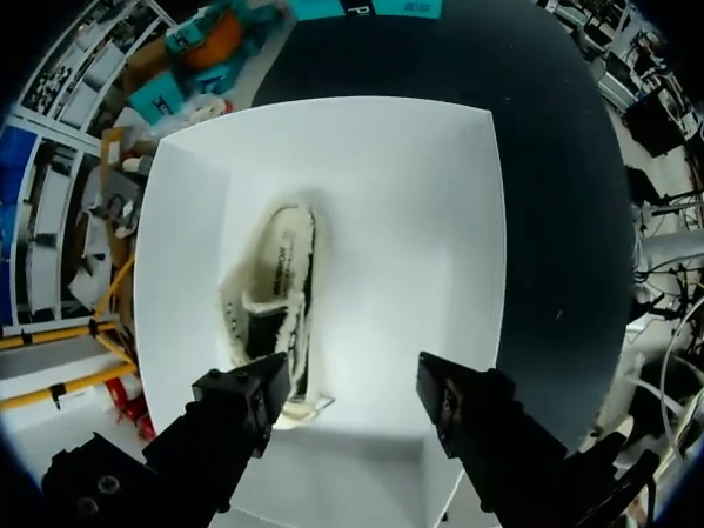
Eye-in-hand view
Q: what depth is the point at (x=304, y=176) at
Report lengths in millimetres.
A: About 289 mm.
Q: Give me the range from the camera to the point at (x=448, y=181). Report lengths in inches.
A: That's 10.4 in.
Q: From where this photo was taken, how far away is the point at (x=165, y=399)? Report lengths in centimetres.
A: Roughly 18.3 cm from the viewpoint.
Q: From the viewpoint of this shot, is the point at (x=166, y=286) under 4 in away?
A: no
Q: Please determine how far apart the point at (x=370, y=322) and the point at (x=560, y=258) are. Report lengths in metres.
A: roughly 0.266 m
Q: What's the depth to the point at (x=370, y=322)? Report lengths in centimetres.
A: Depth: 27.2 cm.
